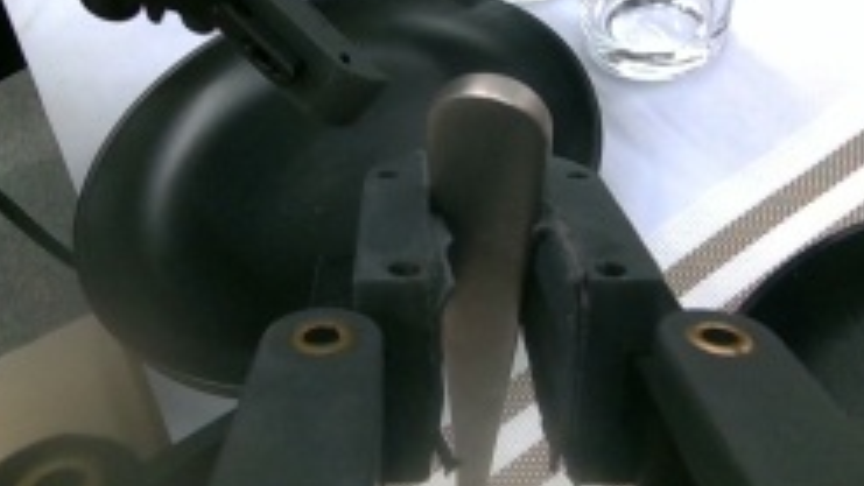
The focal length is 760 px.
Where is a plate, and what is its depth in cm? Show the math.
Pixel: (215, 232)
Opposite edges: (87, 298), (537, 22)
Span in pixels = √((537 - 87)² + (298 - 22)²) = 528 px
Actual span ≈ 21.0 cm
Depth = focal length · actual span / span in pixels = 760 · 21.0 / 528 = 30.2 cm
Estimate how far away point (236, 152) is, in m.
0.339
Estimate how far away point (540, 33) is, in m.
0.322
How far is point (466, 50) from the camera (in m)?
0.341
